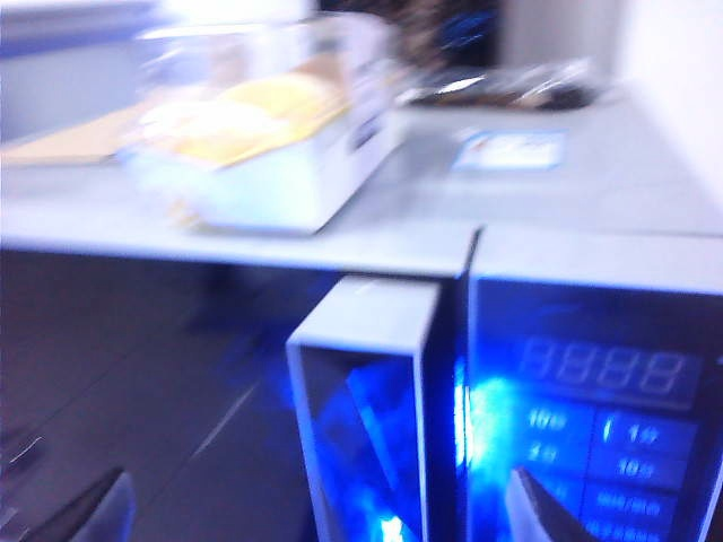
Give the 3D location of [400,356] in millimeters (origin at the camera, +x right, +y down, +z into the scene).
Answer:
(8, 22, 129)

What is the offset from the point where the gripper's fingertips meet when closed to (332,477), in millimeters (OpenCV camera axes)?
(-2, 27, 62)

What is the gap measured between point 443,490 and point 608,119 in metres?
0.23

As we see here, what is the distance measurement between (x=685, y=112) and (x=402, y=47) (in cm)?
29.3

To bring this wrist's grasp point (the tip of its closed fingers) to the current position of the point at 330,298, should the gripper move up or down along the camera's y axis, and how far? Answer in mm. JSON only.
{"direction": "up", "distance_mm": 28}

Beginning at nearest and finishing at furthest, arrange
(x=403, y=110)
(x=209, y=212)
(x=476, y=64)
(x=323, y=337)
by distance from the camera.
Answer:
1. (x=323, y=337)
2. (x=209, y=212)
3. (x=403, y=110)
4. (x=476, y=64)

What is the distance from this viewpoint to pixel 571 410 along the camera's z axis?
159 mm

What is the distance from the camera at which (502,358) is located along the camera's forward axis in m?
0.16

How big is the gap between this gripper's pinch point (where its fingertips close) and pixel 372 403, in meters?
0.04

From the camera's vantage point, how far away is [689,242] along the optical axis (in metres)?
0.15

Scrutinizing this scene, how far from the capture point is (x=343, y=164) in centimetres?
18.8

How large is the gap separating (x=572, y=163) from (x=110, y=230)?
0.627 ft

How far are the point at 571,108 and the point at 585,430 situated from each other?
219mm

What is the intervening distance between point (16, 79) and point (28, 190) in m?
0.39

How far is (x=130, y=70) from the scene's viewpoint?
2.308 ft

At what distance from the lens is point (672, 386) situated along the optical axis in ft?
0.48

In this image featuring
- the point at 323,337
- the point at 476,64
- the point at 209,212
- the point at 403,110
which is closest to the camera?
the point at 323,337

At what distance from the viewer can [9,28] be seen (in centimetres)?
52.4

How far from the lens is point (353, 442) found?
148 millimetres

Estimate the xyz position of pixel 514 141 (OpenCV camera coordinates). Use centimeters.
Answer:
(7.4, -6.5, 26.1)

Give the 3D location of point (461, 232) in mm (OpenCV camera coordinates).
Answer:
(31, -12, 171)

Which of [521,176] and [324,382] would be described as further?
[521,176]

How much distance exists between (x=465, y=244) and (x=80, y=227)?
0.494 ft

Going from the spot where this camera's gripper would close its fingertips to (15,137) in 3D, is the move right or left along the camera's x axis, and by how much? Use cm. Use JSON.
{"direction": "left", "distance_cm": 37.0}

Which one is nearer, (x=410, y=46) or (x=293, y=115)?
(x=293, y=115)

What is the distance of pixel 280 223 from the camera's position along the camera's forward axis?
17.2 centimetres
